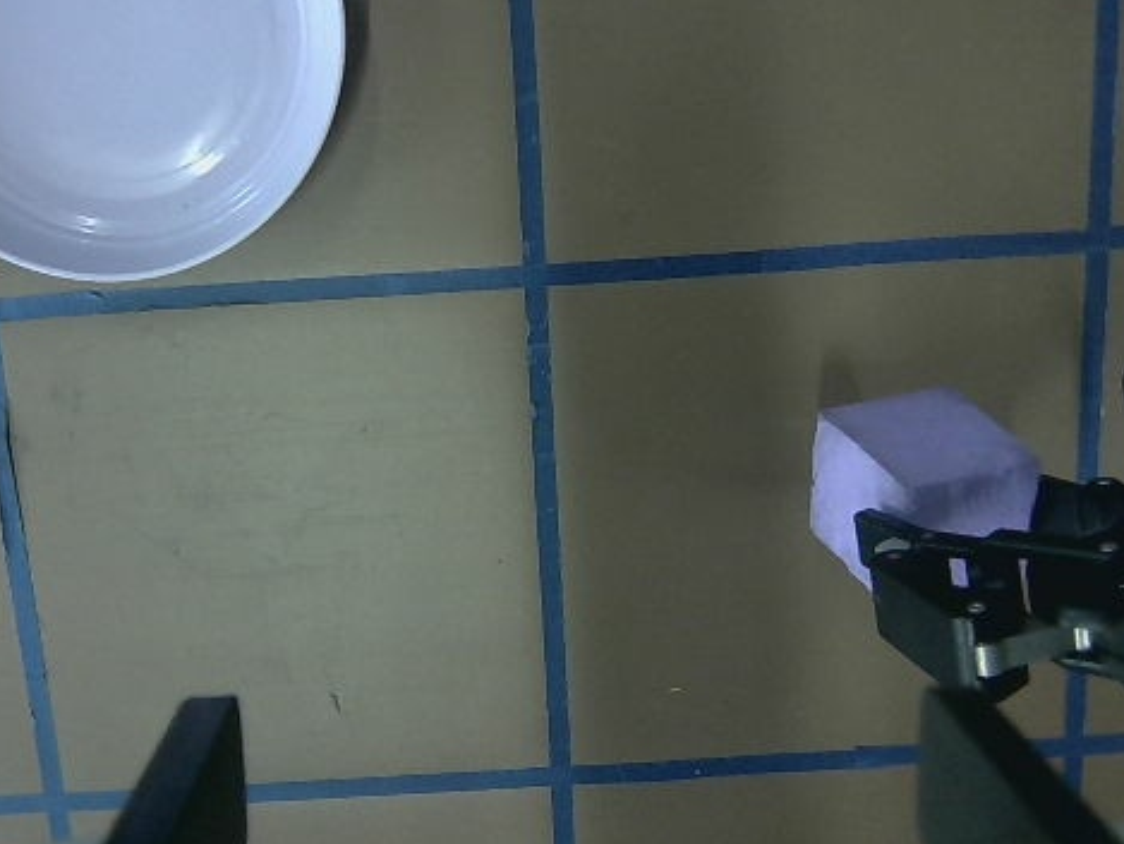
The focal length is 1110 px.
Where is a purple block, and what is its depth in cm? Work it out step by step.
Pixel: (923, 459)
Endpoints: (811, 510), (1013, 436)
Apparent size = √((1013 - 811)² + (510 - 436)²) = 215 px
Actual size ≈ 8.3 cm
Distance = focal length · actual size / apparent size = 1110 · 8.3 / 215 = 42.9 cm
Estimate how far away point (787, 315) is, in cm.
47.6
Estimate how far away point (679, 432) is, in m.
0.486
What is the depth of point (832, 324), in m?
0.477
